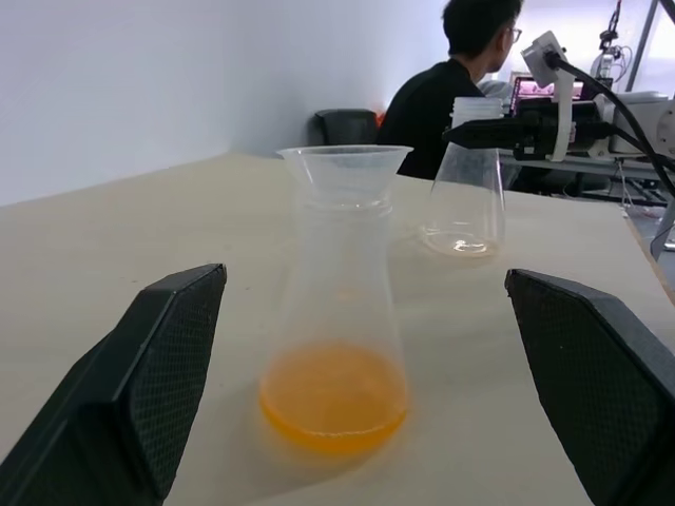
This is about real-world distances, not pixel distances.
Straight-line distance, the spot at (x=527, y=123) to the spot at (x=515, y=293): 12.3 inches.
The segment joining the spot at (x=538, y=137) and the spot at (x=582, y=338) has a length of 13.2 inches.
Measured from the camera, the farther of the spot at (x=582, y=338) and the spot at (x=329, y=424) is the spot at (x=329, y=424).
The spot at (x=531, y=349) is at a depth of 3.5 inches.
